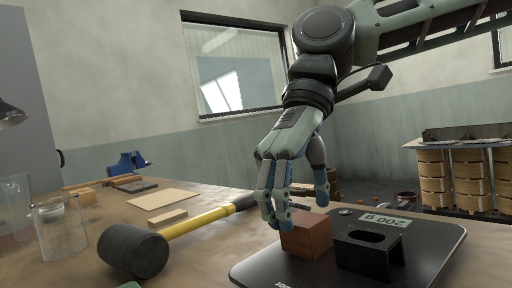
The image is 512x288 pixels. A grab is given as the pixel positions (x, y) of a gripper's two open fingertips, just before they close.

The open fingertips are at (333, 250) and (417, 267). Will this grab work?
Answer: Yes

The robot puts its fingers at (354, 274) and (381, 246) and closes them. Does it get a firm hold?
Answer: Yes

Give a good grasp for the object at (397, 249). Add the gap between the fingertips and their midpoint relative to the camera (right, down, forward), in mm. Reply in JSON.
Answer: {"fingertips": [[329, 269], [411, 252]], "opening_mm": 78, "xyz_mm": [106, 107, 251]}

